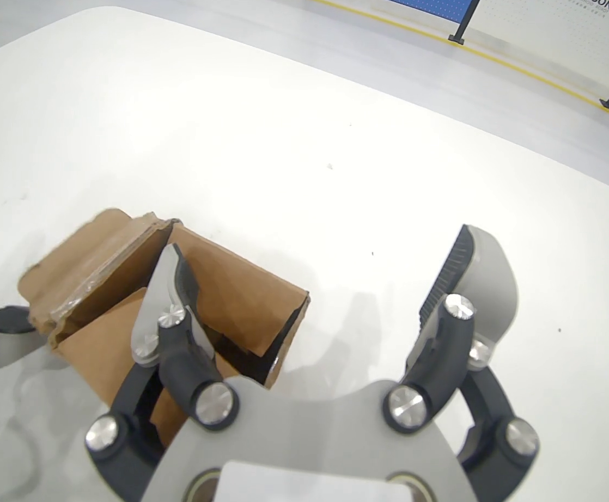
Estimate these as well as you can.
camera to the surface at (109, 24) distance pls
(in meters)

about 0.363 metres

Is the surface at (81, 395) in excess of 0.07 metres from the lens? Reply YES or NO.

YES

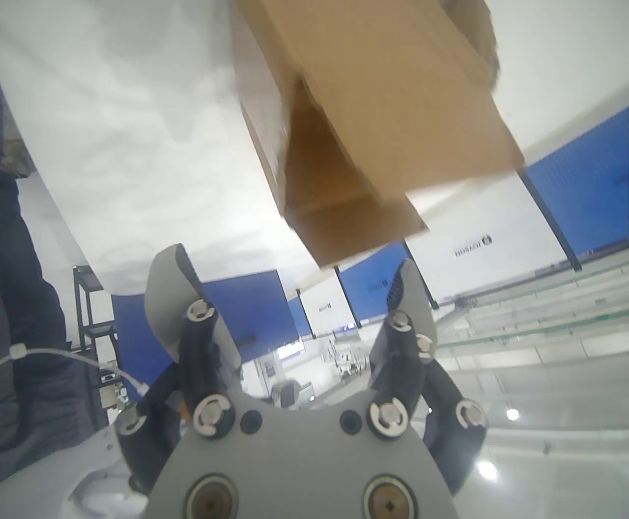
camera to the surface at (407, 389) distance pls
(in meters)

about 0.068 metres

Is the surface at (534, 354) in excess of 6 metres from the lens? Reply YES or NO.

NO

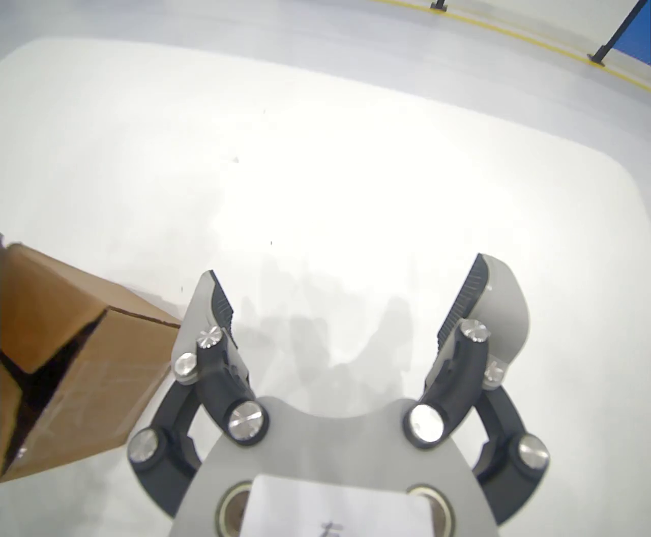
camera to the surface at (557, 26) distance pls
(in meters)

about 1.759 metres

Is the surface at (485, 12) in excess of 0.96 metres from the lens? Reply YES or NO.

YES

